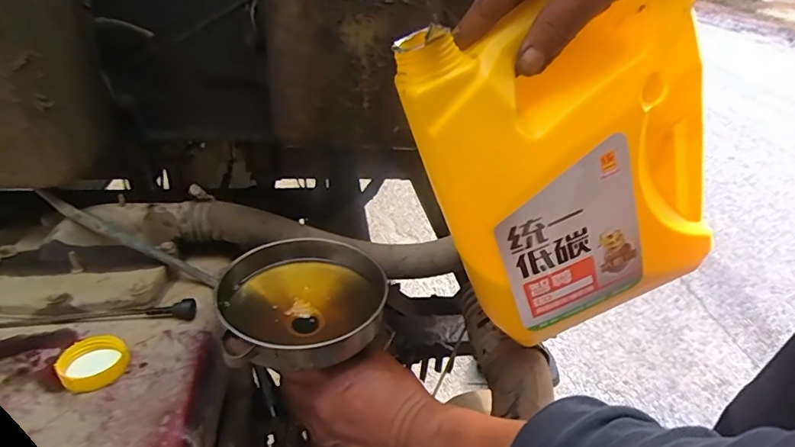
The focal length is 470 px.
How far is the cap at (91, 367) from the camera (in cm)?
37.9
